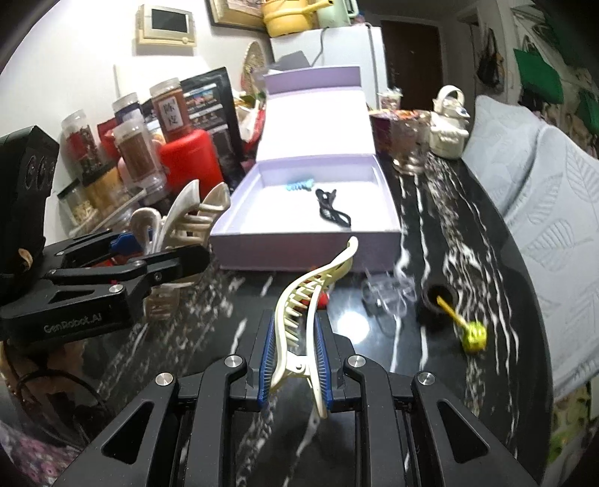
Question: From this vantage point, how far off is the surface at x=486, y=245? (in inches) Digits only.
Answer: 9.8

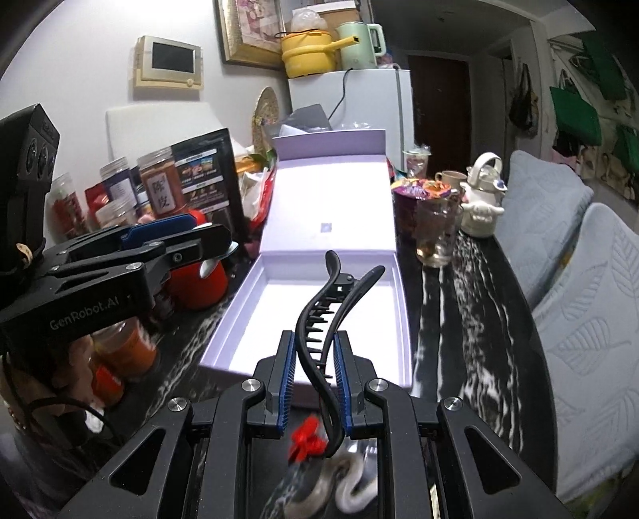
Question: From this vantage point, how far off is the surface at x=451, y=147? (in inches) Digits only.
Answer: 113.7

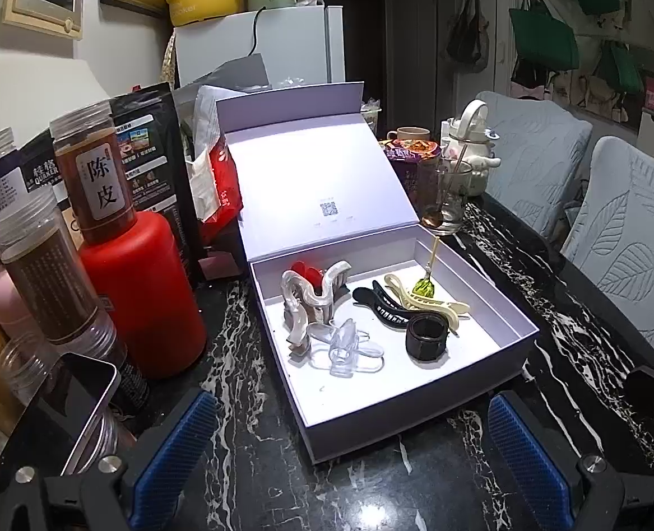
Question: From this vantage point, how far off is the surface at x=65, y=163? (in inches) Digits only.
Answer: 8.3

